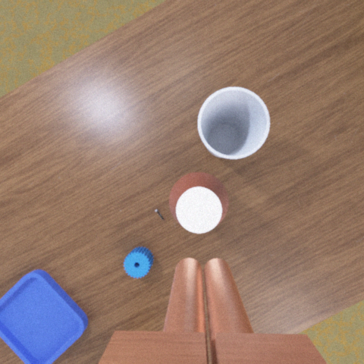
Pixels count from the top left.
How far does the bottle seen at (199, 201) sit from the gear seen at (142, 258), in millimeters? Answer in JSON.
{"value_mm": 194}
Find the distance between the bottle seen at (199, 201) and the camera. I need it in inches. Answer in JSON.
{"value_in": 5.3}
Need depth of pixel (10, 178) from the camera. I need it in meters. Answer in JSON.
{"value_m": 0.330}
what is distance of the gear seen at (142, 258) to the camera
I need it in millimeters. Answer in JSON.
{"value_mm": 292}
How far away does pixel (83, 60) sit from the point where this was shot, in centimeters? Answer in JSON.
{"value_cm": 31.9}
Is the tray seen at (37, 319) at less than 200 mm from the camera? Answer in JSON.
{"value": false}
